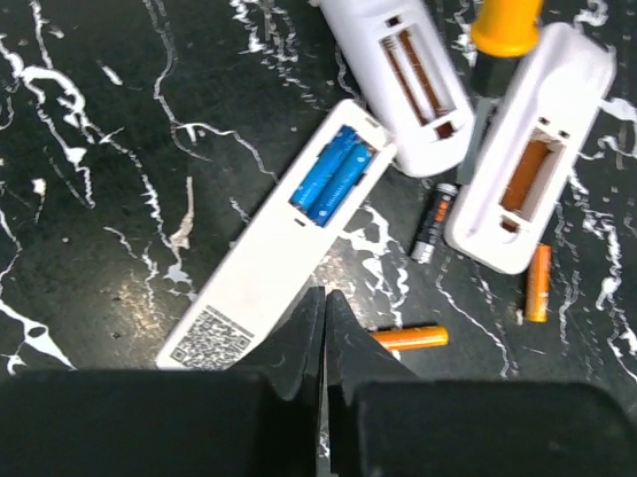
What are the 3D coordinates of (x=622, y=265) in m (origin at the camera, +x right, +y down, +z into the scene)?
(0.184, 0.016, 0.263)

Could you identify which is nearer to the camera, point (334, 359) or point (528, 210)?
point (334, 359)

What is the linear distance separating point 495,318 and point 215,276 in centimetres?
15.6

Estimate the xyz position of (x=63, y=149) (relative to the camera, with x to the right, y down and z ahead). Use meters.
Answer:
(-0.114, -0.040, 0.202)

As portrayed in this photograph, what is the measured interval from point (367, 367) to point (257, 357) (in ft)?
0.071

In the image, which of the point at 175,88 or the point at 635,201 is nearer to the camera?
the point at 175,88

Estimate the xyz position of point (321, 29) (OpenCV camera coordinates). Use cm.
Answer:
(0.2, -10.4, 22.1)

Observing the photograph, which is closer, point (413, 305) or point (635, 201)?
point (413, 305)

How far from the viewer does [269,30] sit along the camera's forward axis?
0.217 m

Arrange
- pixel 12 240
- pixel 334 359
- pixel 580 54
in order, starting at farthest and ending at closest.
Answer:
pixel 580 54 → pixel 12 240 → pixel 334 359

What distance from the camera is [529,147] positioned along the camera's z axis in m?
0.232

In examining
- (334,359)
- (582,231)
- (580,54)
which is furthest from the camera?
(582,231)

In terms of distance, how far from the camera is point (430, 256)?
238 millimetres

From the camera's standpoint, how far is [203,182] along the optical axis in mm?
215

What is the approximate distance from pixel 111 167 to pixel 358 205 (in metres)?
0.119

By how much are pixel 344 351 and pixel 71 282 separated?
166 mm

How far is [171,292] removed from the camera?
0.703 ft

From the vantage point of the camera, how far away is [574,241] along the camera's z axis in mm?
256

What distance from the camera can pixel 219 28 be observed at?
0.212 metres

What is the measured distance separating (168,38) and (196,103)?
32 millimetres

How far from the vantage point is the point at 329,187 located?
0.679 feet

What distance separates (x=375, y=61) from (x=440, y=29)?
0.051 metres

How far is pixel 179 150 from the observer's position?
212 millimetres
